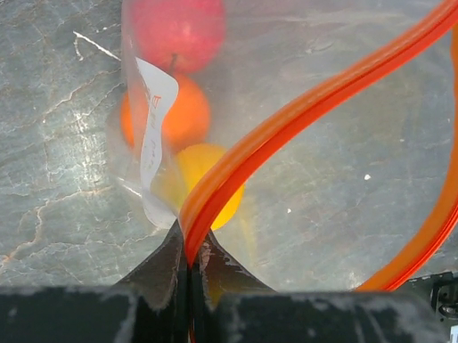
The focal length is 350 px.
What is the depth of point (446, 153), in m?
0.40
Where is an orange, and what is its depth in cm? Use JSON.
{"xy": [187, 119], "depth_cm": 32.9}
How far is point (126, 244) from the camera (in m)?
0.38
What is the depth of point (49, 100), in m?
0.32
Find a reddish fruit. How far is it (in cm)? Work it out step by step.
Location: (175, 6)
Opposite edges: (129, 29), (224, 13)
Size in pixels = √((224 − 129)² + (29 − 13)²) = 96 px
True size ≈ 8.7 cm
Depth = focal length × true size ÷ size in pixels = 350 × 8.7 ÷ 96 = 31.7 cm
